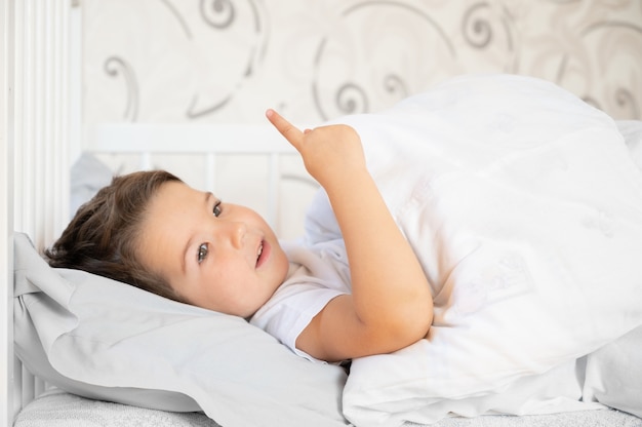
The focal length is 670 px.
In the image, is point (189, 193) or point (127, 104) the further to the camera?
point (127, 104)

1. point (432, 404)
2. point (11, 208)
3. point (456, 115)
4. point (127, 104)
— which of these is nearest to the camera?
point (11, 208)

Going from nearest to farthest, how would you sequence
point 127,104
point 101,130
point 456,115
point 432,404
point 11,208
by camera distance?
1. point 11,208
2. point 432,404
3. point 456,115
4. point 101,130
5. point 127,104

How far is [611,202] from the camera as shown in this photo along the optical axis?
639mm

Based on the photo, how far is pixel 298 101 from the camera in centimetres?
155

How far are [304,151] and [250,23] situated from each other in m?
0.91

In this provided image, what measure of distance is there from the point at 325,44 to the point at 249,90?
214 millimetres

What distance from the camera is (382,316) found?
59cm

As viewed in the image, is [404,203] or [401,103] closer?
[404,203]

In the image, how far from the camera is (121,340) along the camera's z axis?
61 centimetres

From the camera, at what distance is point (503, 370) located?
571mm

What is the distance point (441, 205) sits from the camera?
0.64 meters

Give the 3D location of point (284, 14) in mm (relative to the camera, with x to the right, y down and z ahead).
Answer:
(-82, -448, 1521)

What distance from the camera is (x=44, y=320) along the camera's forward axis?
577 millimetres

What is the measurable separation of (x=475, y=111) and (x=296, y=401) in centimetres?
37

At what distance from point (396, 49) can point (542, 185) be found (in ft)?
3.45

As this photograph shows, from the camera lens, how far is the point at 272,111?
26.1 inches

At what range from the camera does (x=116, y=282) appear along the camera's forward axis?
692 millimetres

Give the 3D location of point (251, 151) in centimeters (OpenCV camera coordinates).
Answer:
(-12, -11, 119)

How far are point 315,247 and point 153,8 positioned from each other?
31.1 inches

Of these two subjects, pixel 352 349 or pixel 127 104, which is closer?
pixel 352 349

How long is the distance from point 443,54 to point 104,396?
4.20ft

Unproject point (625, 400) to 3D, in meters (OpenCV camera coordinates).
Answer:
(0.29, 0.18, 0.64)
